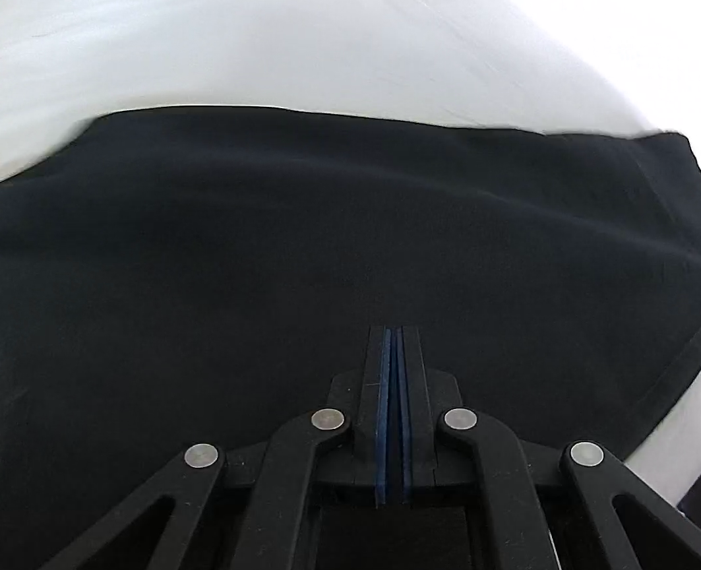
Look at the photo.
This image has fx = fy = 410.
**Question:** I'd like the distance from the camera to point 649,303.
1: 23.2 centimetres 2: 40.1 centimetres
**Answer:** 1

**Question:** What's the z-distance of point 199,309 from the camera?
1: 48.0 centimetres 2: 17.0 centimetres 3: 28.6 centimetres 4: 10.1 centimetres
**Answer:** 2

**Question:** Which lies at the greater depth: point 126,240 or point 372,30?
1: point 372,30 2: point 126,240
**Answer:** 1

**Question:** please estimate depth for point 303,149
1: 12.7 centimetres 2: 25.0 centimetres 3: 17.8 centimetres
**Answer:** 2

**Question:** Report the depth value at point 133,352.
1: 43.0 centimetres 2: 25.8 centimetres 3: 15.4 centimetres
**Answer:** 3

